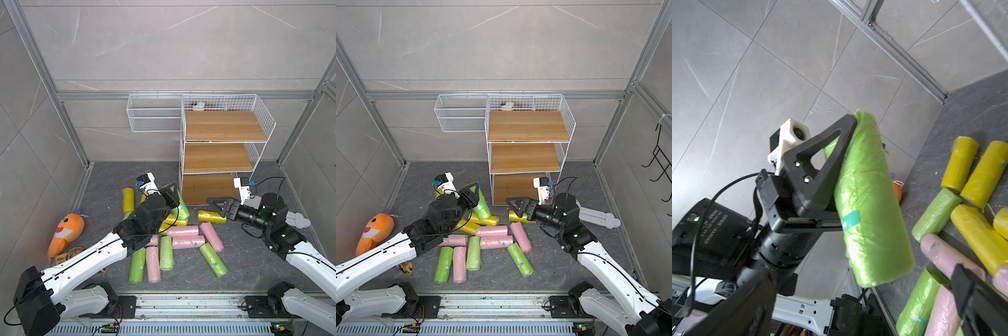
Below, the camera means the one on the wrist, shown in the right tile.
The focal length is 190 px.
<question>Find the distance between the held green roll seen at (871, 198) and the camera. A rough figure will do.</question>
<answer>5 inches</answer>
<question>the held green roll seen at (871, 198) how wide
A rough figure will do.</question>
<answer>2 inches</answer>
